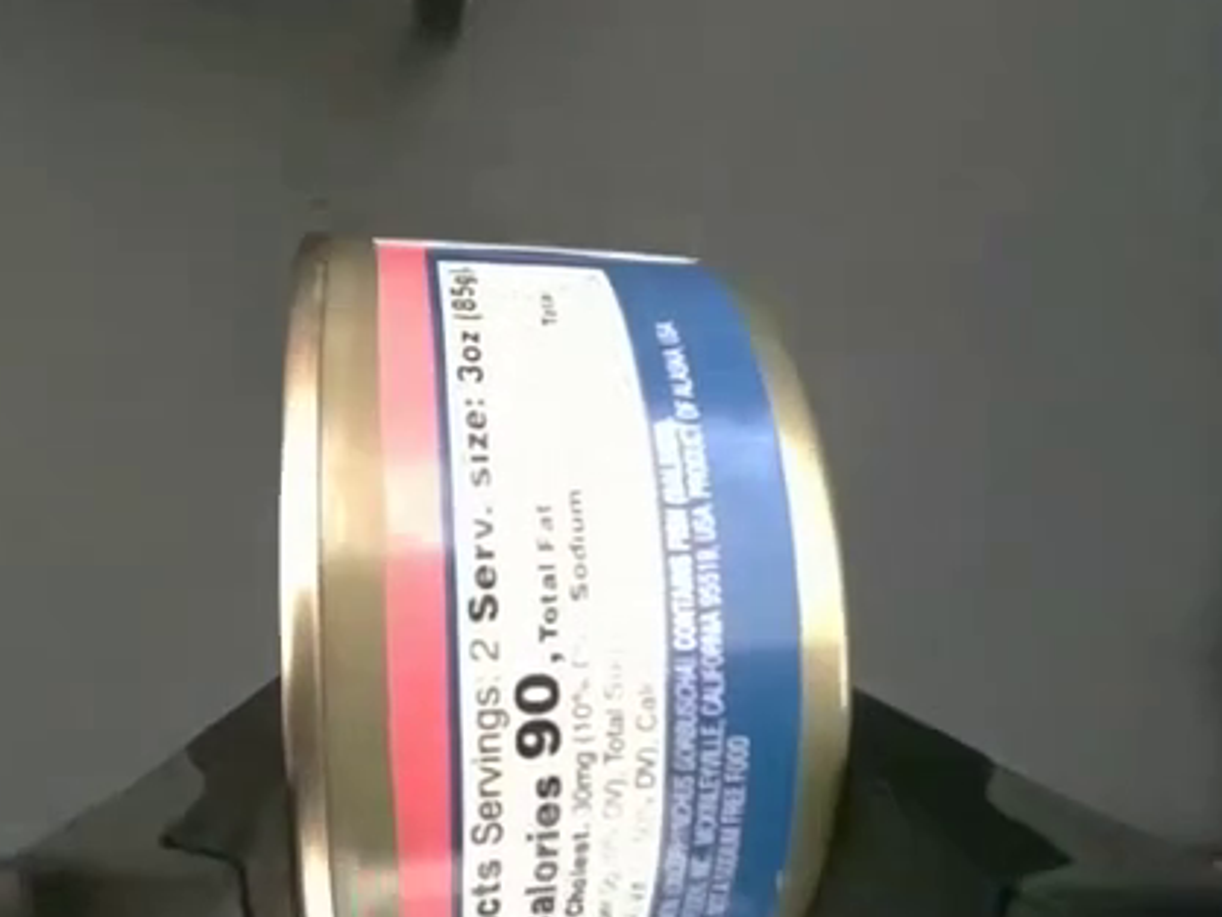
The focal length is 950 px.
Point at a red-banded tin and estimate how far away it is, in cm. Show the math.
Pixel: (564, 628)
Edge pixels: (284, 637), (841, 613)
Apparent size = √((841 − 284)² + (637 − 613)²) = 558 px
Physical size ≈ 4.4 cm
Distance = focal length × physical size ÷ apparent size = 950 × 4.4 ÷ 558 = 7.5 cm
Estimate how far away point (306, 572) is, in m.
0.070
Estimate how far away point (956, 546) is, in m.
0.260
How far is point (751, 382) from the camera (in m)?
0.081
